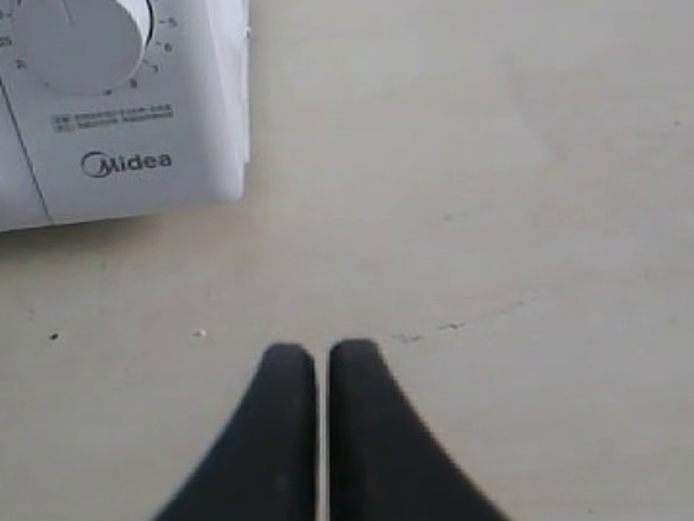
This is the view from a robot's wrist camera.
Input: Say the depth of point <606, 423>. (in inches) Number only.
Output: 12.6
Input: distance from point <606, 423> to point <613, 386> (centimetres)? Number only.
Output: 1.6
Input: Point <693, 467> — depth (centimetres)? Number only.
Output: 30.7
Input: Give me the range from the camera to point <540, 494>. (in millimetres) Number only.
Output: 304
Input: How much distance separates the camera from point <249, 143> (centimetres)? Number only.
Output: 45.7
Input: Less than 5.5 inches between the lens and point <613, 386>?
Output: No.
